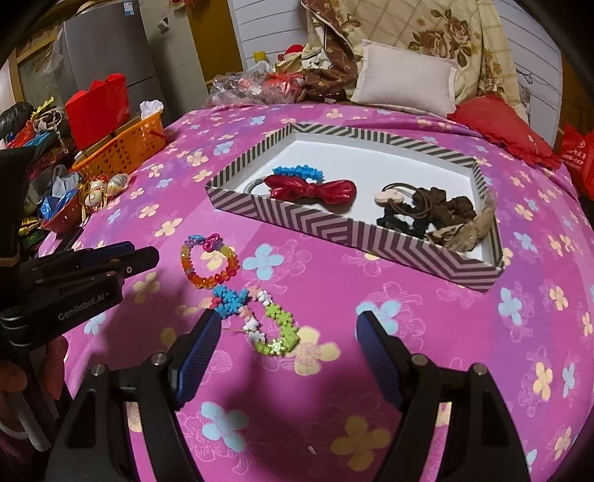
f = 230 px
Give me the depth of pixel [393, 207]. 21.2 cm
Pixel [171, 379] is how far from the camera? 6.5 cm
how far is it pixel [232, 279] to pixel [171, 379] 14.3 cm
